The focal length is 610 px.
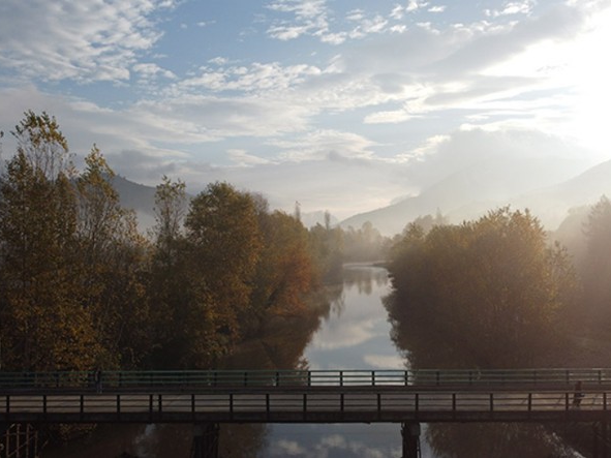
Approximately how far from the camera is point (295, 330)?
252 feet

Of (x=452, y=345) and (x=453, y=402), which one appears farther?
(x=452, y=345)

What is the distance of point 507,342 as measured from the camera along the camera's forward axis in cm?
5526

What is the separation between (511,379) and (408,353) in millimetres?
26248

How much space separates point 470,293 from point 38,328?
131 ft

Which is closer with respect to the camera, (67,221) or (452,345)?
(67,221)

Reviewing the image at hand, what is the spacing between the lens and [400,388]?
105 feet

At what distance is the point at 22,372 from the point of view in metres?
33.1

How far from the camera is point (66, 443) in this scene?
1398 inches

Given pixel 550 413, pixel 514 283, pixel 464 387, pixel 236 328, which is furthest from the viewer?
pixel 236 328

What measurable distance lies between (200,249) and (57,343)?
69.6 feet

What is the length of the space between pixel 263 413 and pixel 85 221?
20.2m

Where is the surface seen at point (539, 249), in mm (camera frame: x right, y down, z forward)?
(20934, 1859, 53267)

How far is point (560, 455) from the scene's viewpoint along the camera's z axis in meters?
31.9

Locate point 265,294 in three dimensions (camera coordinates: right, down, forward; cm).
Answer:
(-469, 764, 7170)

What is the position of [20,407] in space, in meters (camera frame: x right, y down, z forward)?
(-13.63, 8.57, 30.06)

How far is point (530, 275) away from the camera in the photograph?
5295cm

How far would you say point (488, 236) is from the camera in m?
55.7

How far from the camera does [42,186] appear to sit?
37.4 meters

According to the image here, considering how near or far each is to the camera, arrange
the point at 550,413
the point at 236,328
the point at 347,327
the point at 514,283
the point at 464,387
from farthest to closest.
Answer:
1. the point at 347,327
2. the point at 236,328
3. the point at 514,283
4. the point at 464,387
5. the point at 550,413

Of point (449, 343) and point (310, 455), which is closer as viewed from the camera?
point (310, 455)

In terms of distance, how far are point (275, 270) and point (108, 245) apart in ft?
118

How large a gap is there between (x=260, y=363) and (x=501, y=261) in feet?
80.2
